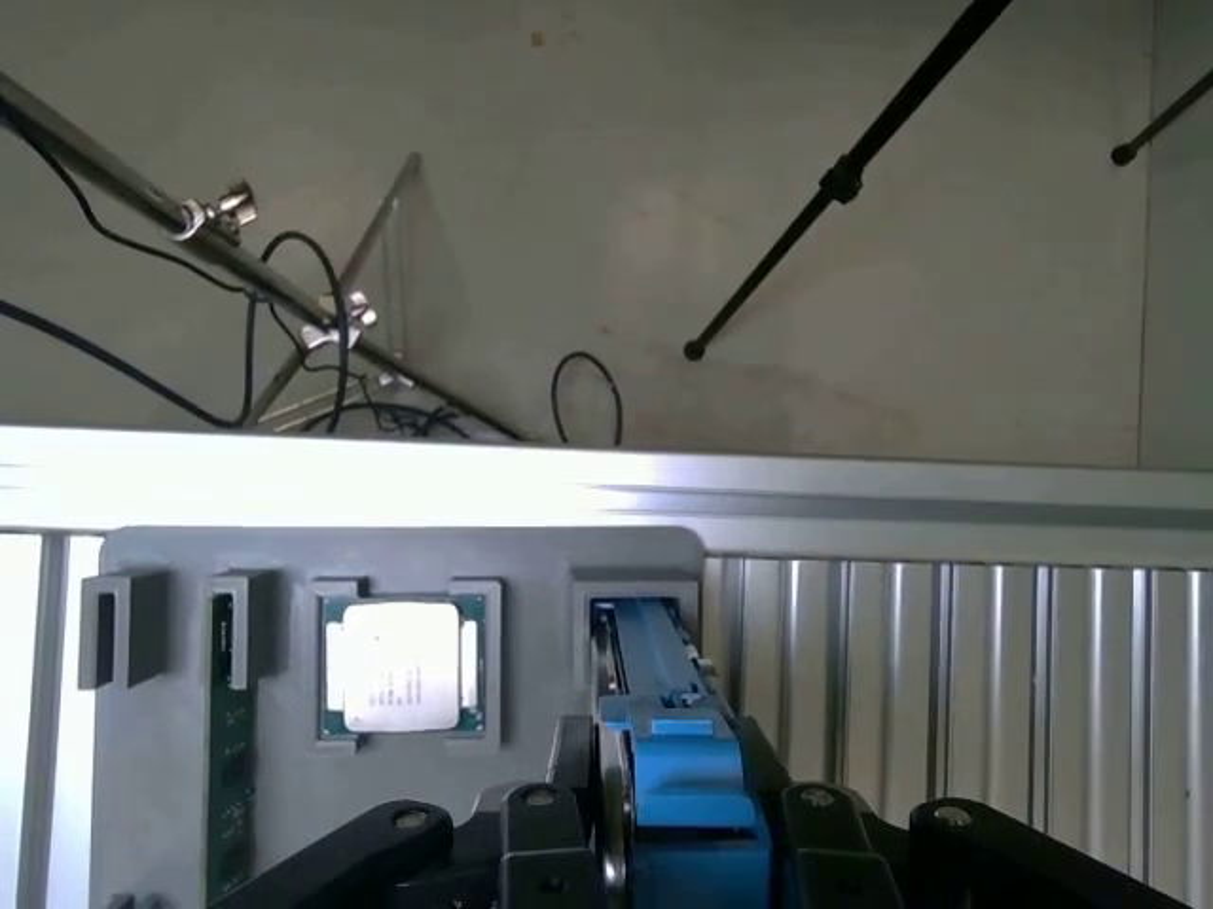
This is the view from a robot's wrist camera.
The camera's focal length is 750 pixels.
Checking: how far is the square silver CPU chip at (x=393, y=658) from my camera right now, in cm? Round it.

I'd say 23 centimetres.

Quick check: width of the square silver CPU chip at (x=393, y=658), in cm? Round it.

Best guess: 4 centimetres.

